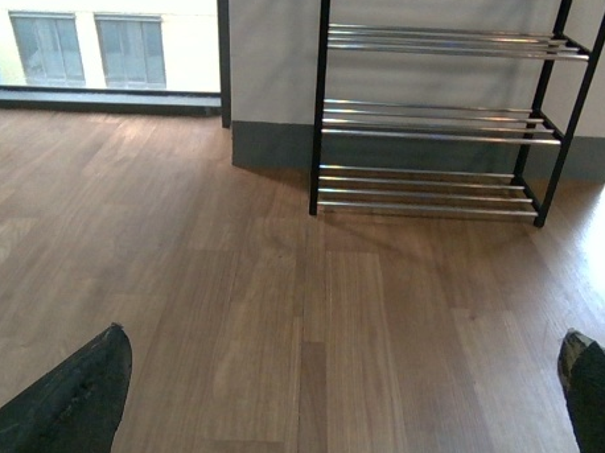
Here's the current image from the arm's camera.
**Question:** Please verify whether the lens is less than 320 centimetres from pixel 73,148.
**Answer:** yes

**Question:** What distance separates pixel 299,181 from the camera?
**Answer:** about 124.9 centimetres

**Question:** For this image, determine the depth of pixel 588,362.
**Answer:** about 9.0 centimetres

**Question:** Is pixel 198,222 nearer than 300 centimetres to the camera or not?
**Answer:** yes

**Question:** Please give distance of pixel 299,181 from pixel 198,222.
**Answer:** about 28.2 centimetres

